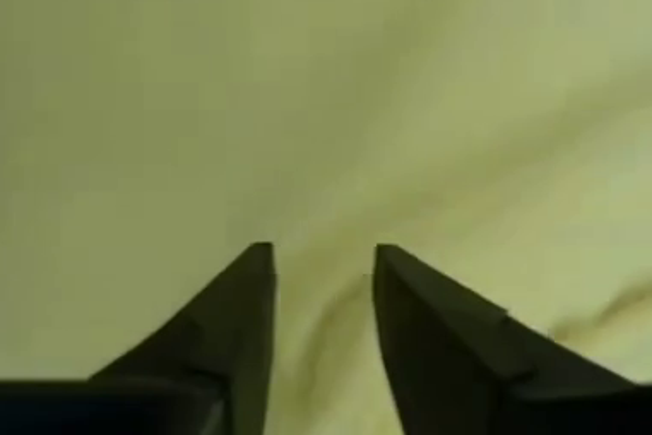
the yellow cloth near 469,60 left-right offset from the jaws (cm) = 3.8 right
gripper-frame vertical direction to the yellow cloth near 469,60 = up
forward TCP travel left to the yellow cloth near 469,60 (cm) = 5.1
